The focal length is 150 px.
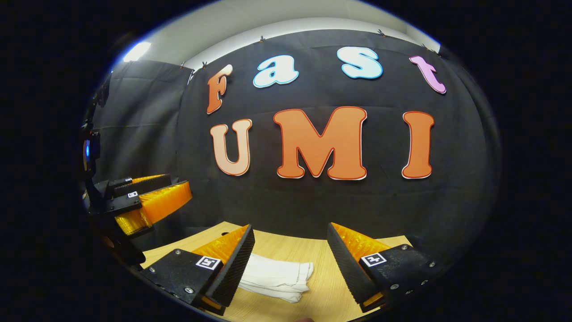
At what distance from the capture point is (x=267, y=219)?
676mm

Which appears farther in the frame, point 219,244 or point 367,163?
point 367,163

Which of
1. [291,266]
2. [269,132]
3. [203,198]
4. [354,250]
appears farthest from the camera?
[203,198]

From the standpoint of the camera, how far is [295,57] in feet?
1.55

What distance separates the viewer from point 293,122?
0.53m

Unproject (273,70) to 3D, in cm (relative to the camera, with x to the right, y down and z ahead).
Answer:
(-6.2, -48.7, 51.8)

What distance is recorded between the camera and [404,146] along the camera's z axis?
40.0 cm

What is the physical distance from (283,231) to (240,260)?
653mm

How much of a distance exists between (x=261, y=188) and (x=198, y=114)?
0.64 m

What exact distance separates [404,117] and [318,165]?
41.4 centimetres

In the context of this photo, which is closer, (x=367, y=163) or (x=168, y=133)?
(x=367, y=163)

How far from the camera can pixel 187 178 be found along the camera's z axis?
75.1 cm

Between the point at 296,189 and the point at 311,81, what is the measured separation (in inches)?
20.06

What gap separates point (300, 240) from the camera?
2.012 feet

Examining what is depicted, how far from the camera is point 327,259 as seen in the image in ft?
1.47

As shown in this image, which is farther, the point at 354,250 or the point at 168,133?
the point at 168,133

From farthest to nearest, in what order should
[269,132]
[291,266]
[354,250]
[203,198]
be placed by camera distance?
1. [203,198]
2. [269,132]
3. [291,266]
4. [354,250]

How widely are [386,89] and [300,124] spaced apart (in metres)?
0.40

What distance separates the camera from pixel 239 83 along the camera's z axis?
0.59 metres

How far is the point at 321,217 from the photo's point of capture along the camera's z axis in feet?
1.90

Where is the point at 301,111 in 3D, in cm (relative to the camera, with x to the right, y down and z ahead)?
(5.5, -23.4, 51.4)

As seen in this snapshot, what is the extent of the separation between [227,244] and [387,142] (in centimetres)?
55.8

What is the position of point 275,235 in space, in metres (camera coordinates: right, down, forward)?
(-0.060, 0.430, 0.675)
